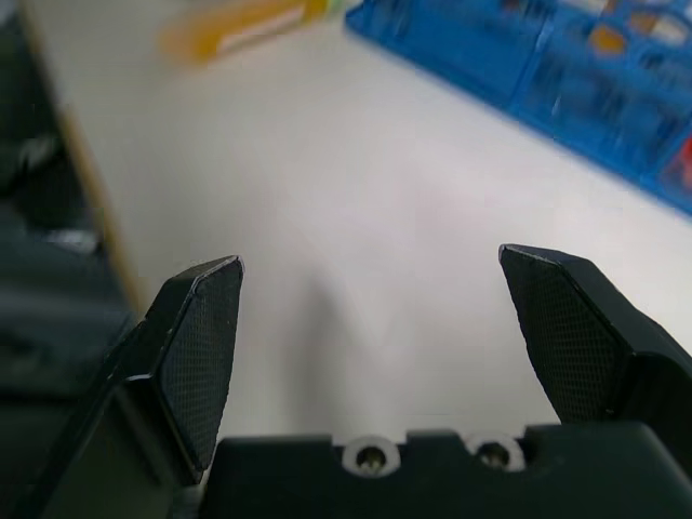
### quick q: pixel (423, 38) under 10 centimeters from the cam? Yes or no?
No.

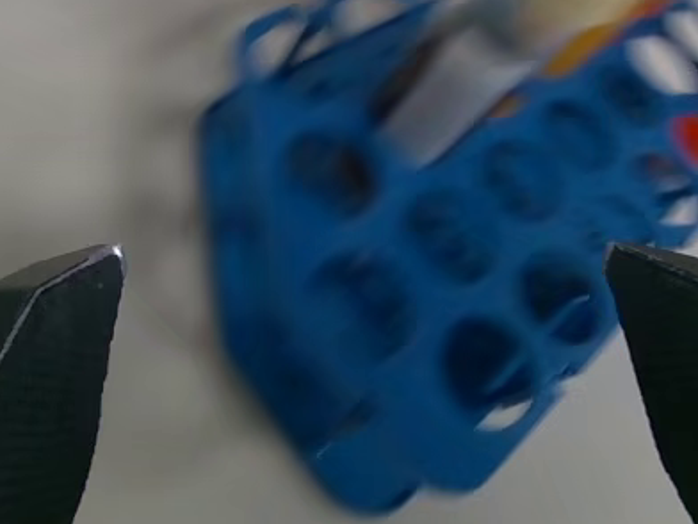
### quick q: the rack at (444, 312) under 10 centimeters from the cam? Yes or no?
No.

